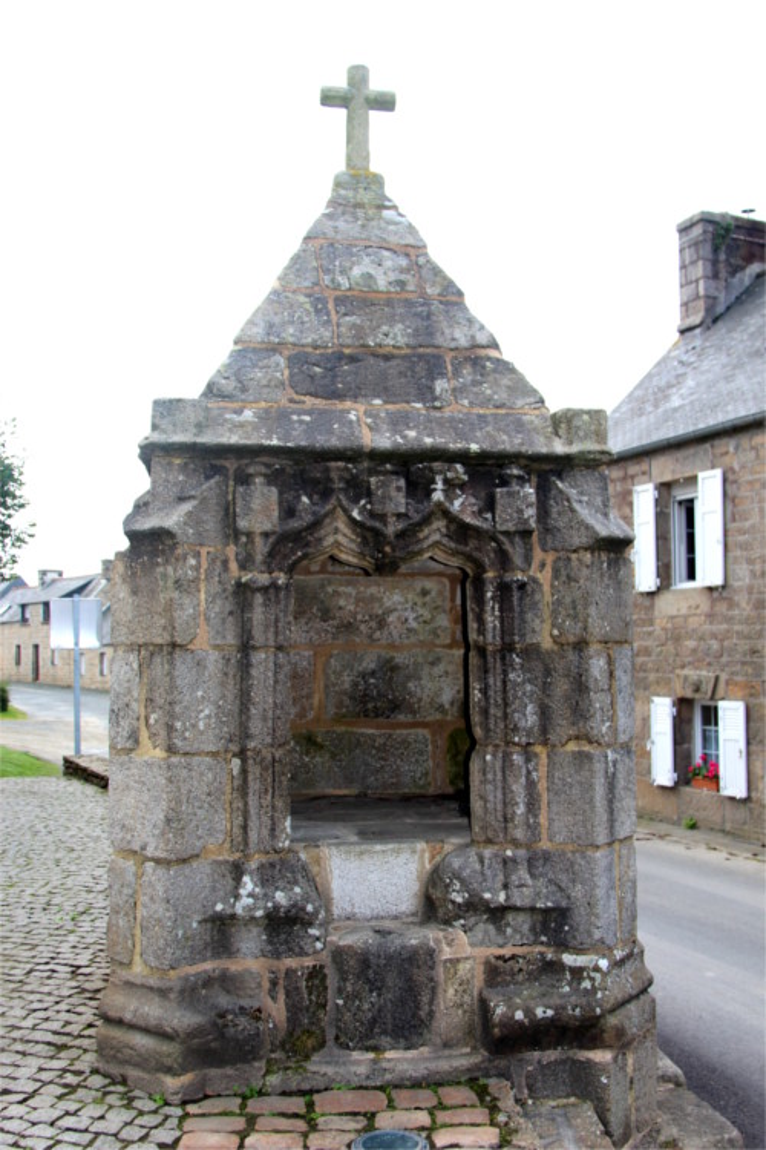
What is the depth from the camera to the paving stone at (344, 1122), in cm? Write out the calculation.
Edge pixels: (316, 1123), (365, 1123)
Physical size across the line of sight ≈ 15.2 cm
Size in pixels = 365 - 316 = 49 px
Focal length ≈ 1090 px
Depth = focal length * physical size / size in pixels = 1090 * 15.2 / 49 = 338.1 cm
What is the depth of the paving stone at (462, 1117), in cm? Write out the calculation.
Edge pixels: (435, 1117), (489, 1116)
Physical size across the line of sight ≈ 16.7 cm
Size in pixels = sqrt((489 - 435)^2 + (1117 - 1116)^2) = 54 px
Depth = focal length * physical size / size in pixels = 1090 * 16.7 / 54 = 337.1 cm
